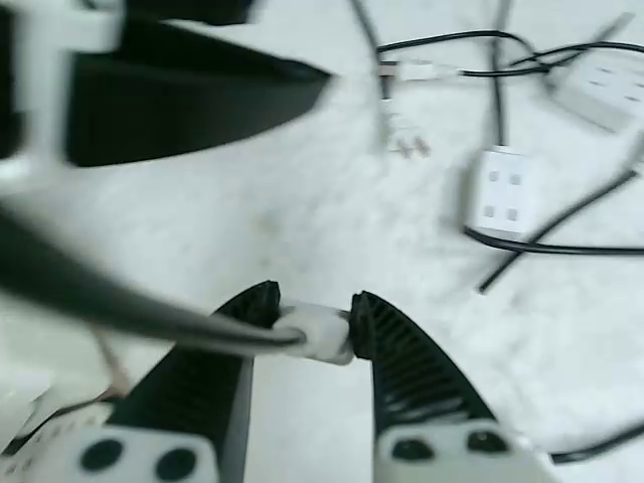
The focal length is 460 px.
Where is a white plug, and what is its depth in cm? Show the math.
Pixel: (501, 188)
Endpoints: (470, 189), (533, 196)
Size in the image = √((533 - 470)² + (196 - 189)²) = 63 px
Actual size ≈ 3.4 cm
Depth = focal length · actual size / size in the image = 460 · 3.4 / 63 = 24.8 cm
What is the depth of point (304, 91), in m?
0.159
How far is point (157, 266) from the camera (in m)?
0.281
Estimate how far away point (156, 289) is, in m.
0.274
